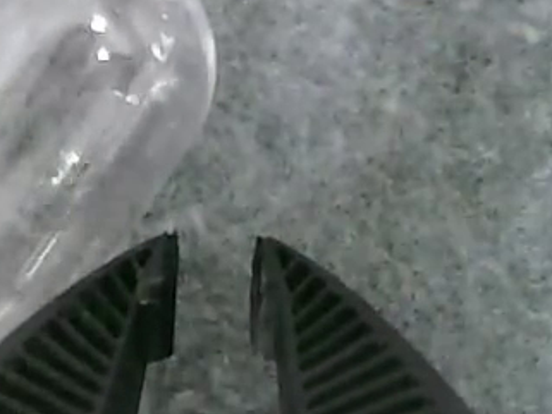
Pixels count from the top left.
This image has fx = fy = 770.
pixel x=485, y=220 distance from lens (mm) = 143
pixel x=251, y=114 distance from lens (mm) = 139
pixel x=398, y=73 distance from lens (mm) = 141
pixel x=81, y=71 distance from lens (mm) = 135
